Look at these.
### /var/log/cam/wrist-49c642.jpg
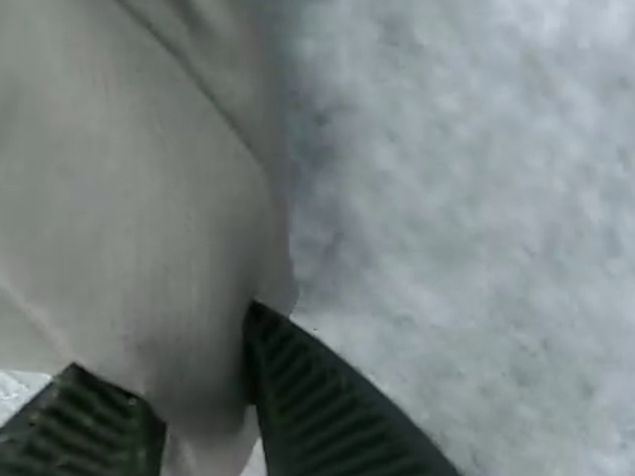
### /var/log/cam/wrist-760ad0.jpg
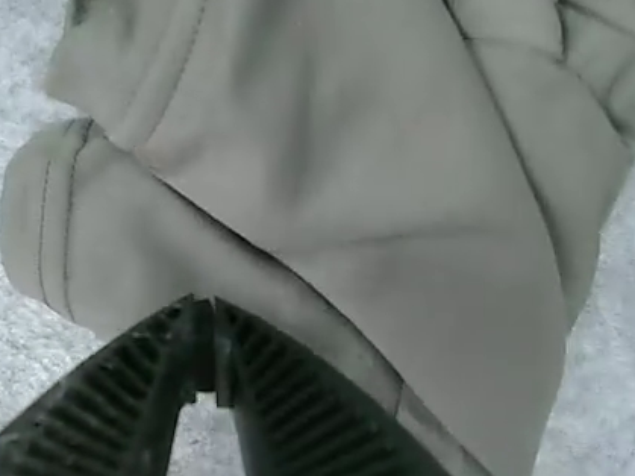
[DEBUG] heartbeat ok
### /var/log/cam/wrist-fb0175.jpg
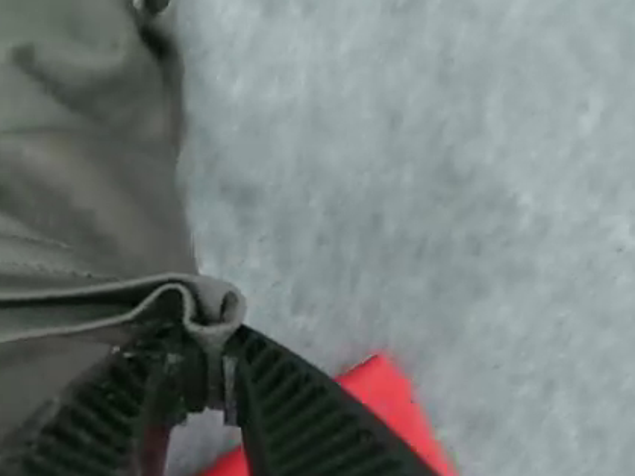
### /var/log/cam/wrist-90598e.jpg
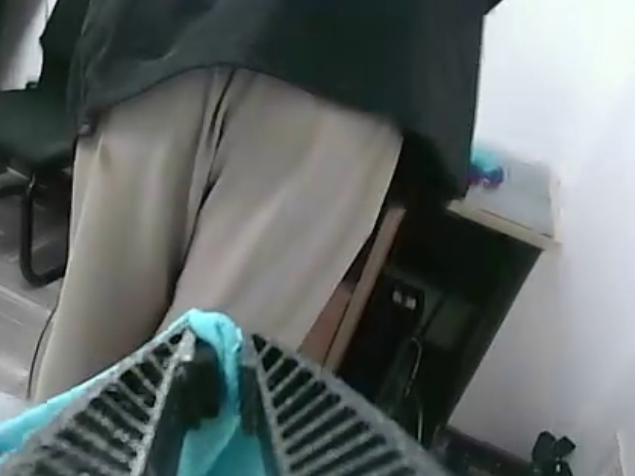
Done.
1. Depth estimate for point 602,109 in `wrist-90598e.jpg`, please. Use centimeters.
About 119.8 centimeters
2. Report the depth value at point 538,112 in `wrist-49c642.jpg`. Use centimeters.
About 16.4 centimeters
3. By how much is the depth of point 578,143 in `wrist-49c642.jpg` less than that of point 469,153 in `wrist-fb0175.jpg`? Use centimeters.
13.8 centimeters
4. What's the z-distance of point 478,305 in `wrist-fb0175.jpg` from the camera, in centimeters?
About 31.9 centimeters
